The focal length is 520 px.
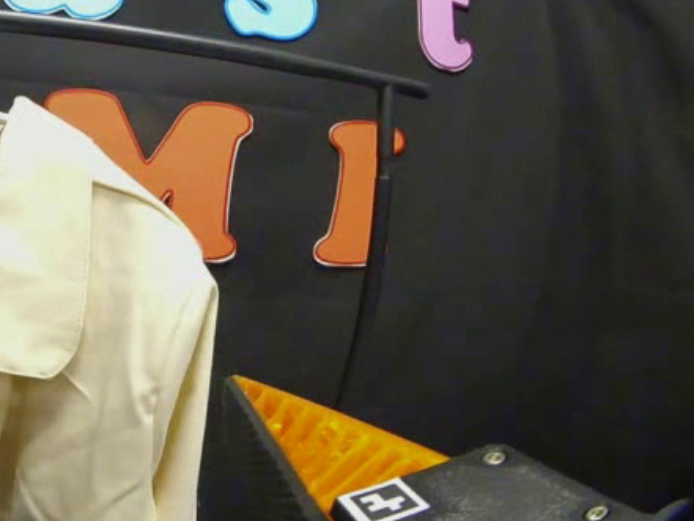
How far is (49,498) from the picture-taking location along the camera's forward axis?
0.961 ft

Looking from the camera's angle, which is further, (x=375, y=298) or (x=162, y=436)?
(x=375, y=298)

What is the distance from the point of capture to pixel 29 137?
25.8cm

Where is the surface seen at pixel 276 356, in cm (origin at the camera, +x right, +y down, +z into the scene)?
(-13.3, 22.4, 103.9)

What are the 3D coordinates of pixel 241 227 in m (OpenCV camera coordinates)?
(-0.206, -0.073, 0.961)

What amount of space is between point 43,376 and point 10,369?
0.022 m

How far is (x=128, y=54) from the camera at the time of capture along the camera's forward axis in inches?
32.33

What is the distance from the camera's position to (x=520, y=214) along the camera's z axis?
127.2cm

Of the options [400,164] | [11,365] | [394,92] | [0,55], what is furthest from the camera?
[400,164]

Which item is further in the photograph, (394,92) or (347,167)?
(347,167)

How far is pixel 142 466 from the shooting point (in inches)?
11.23

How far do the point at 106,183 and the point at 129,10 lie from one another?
0.791 metres

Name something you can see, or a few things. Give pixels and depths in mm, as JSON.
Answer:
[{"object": "black rail", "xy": [27, 22], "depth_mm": 304}, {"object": "cream shirt", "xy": [41, 394], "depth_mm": 294}]

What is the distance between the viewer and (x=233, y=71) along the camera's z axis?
0.917 meters

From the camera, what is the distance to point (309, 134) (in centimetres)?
100.0

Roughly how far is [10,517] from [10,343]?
216 mm

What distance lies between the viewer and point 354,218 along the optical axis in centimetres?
106.7

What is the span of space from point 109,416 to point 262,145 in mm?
774
